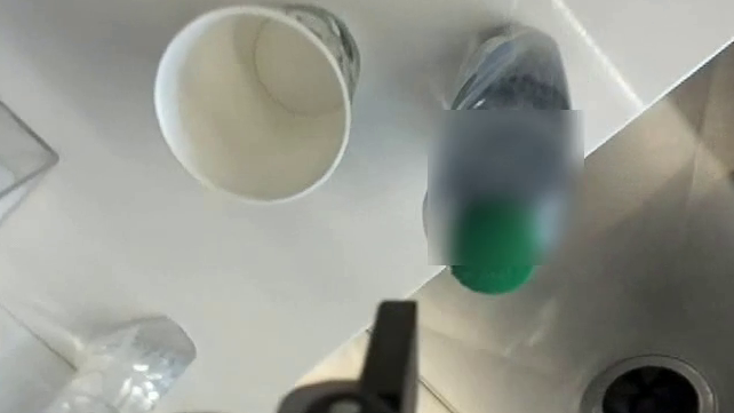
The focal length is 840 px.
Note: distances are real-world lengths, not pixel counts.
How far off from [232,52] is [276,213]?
108 millimetres

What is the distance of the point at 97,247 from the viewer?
0.56 metres

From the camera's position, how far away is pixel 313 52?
18.81 inches

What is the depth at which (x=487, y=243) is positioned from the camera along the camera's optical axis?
0.27 meters

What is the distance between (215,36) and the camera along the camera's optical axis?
0.41m

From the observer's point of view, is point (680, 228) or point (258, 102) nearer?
point (258, 102)

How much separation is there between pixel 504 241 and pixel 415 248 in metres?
0.25

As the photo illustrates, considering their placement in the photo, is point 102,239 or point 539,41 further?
point 102,239

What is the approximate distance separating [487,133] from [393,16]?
0.19 meters

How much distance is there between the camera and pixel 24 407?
54.5 cm

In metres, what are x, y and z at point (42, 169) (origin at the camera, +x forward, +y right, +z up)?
(0.535, -0.193, 0.021)

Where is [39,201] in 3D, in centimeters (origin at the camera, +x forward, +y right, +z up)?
(55.1, -20.1, 0.2)

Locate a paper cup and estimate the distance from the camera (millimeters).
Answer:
(254, 102), 476 millimeters

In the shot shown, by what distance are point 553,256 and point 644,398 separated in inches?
6.69

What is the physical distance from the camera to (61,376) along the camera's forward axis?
0.58m

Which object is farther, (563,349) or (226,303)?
(563,349)

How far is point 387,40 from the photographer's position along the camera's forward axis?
1.563 feet

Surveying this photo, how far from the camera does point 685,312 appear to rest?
27.36 inches
